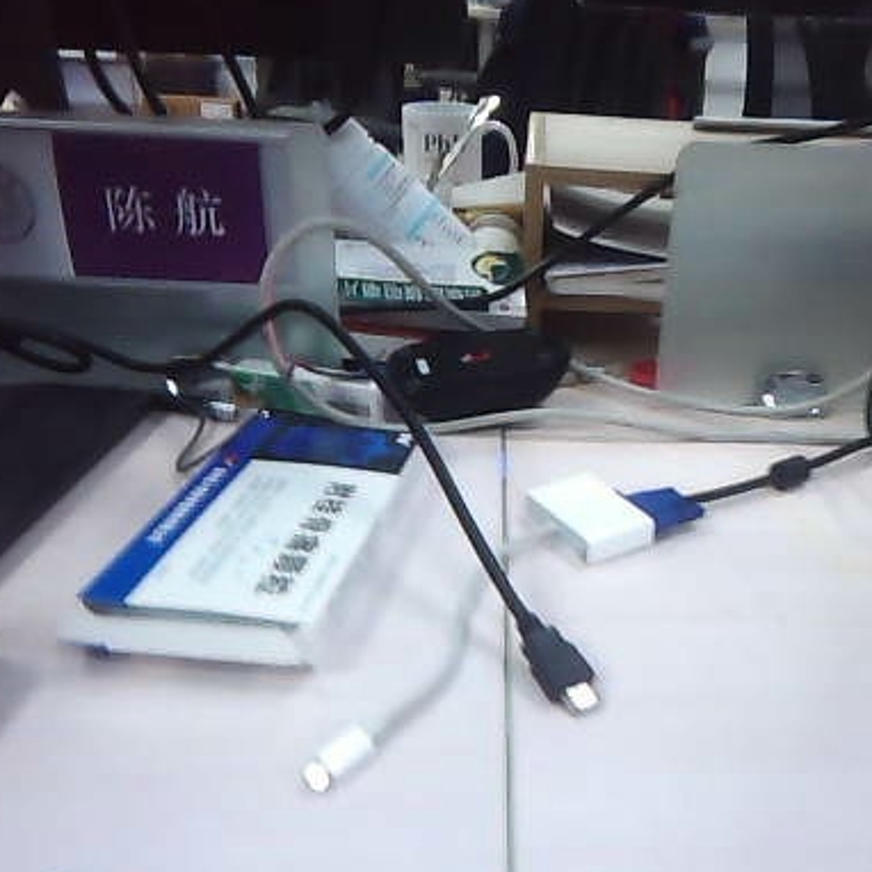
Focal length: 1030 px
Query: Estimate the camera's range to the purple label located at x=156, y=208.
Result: 574 mm
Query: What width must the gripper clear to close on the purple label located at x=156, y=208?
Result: 107 mm
